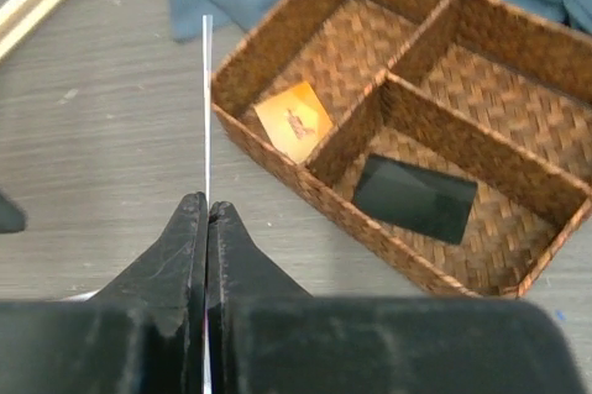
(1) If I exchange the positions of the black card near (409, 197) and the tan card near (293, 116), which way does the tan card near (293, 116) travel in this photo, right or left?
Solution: right
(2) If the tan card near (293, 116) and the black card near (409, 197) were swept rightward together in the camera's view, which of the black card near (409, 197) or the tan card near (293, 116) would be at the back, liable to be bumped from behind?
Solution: the tan card
